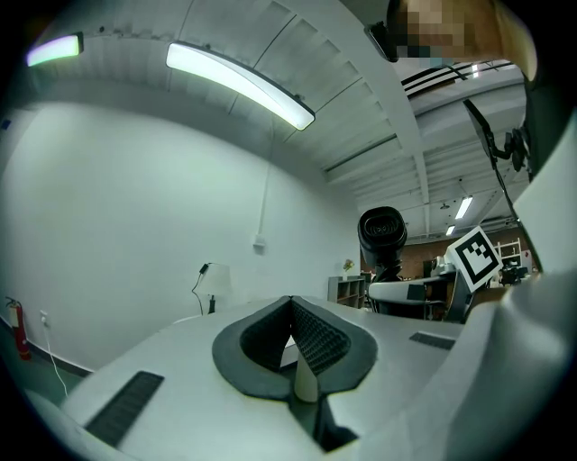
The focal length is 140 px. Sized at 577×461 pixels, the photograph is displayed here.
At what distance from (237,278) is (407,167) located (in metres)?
2.700

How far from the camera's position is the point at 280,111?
2.748 ft

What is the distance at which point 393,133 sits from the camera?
3.823 ft

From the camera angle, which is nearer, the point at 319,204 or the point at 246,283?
the point at 246,283

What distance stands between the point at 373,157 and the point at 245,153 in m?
1.527

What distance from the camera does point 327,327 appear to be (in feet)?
0.222

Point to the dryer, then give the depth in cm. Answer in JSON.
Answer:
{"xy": [383, 235], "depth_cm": 15.9}

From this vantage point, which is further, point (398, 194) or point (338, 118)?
point (398, 194)

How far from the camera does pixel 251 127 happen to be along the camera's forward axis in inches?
50.72

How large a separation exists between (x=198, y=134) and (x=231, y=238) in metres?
0.974

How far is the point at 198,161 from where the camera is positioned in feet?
2.978

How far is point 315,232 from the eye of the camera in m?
1.633

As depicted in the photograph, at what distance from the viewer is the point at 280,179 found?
4.688 feet

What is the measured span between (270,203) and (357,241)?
6.129ft

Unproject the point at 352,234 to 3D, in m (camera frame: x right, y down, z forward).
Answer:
(1.072, 0.096, 2.275)

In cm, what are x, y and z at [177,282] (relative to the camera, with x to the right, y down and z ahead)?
(-75.5, 35.3, 70.9)

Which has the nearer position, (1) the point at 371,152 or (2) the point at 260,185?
(2) the point at 260,185

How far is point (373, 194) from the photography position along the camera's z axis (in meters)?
2.531
